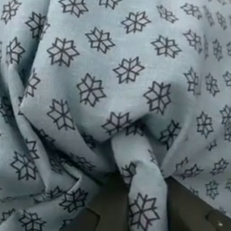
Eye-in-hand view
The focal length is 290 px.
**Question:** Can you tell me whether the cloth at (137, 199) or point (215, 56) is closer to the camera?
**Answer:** cloth at (137, 199)

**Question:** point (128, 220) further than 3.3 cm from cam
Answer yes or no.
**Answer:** Yes

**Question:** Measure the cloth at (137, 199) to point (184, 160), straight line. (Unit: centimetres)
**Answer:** 2.7

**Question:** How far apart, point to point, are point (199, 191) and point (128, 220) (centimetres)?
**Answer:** 4.3

